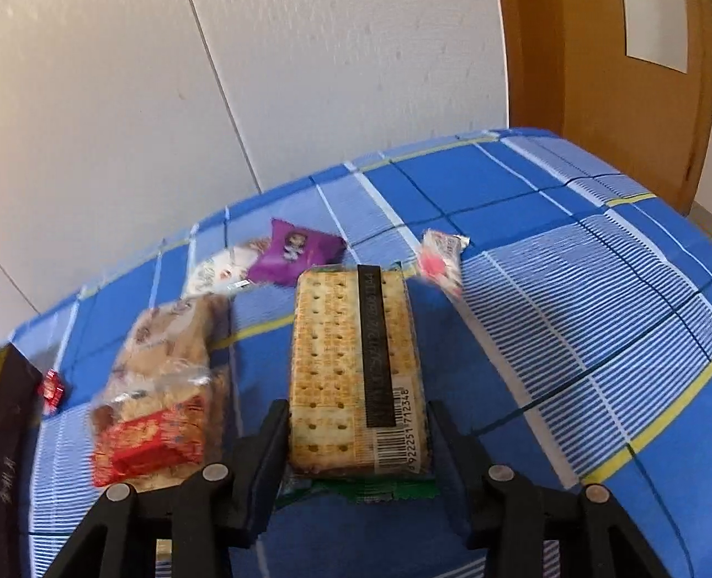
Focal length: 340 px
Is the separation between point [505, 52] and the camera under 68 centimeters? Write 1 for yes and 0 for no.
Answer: 1
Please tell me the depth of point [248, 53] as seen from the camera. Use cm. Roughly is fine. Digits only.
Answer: 28
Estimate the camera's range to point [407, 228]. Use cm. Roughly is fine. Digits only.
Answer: 24
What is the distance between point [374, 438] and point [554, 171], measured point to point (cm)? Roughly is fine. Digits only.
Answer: 30
